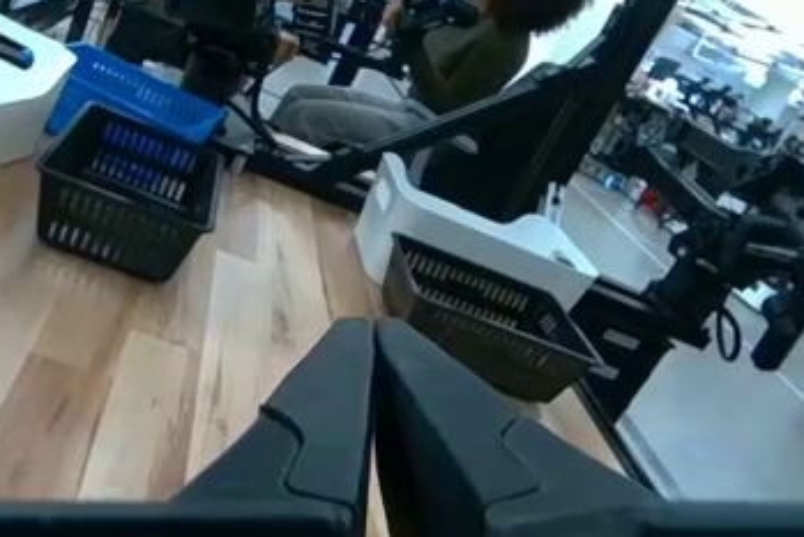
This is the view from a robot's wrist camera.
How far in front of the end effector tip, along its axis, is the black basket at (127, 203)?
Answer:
Something like 13.3 in.
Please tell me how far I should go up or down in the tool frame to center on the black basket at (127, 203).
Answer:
You'd move 3.5 in down.
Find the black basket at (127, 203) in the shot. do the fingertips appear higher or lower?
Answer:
The fingertips are lower in the shot.
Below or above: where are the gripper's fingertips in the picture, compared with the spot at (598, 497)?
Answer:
In the picture, the gripper's fingertips are above the spot at (598, 497).
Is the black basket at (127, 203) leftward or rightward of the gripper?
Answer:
That's left.
